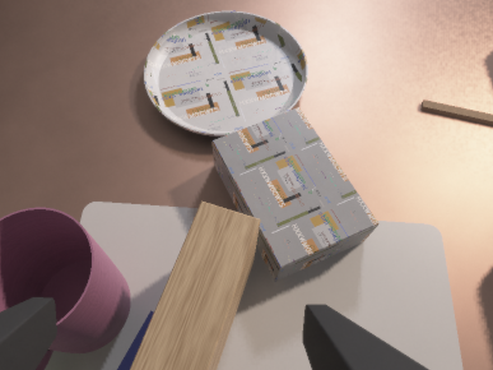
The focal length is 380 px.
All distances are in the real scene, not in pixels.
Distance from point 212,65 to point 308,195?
approximately 207 mm
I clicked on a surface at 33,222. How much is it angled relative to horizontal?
approximately 90 deg
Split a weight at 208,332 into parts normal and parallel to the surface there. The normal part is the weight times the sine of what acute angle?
approximately 90 deg
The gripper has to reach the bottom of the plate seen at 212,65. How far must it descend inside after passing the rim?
approximately 13 mm
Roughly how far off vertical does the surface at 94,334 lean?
approximately 2 deg
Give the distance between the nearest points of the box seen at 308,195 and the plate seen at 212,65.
approximately 9 mm
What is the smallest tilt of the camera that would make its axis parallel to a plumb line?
approximately 30 deg
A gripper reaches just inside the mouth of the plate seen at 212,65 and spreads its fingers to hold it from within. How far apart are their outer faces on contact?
approximately 172 mm
